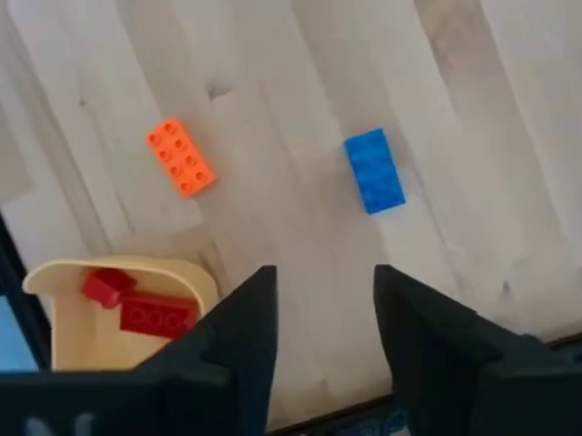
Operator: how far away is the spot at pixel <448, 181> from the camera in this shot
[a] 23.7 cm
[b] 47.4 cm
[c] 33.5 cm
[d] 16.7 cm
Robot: c
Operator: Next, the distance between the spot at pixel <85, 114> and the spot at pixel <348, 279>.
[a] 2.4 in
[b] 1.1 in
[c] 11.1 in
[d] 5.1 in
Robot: c
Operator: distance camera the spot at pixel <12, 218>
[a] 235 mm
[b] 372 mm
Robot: b
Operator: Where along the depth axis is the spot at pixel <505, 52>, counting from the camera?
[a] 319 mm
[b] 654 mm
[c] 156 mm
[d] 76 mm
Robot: a
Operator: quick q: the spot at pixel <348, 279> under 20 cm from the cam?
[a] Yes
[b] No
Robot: b
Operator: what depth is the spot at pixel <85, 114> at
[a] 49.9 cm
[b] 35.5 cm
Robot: b
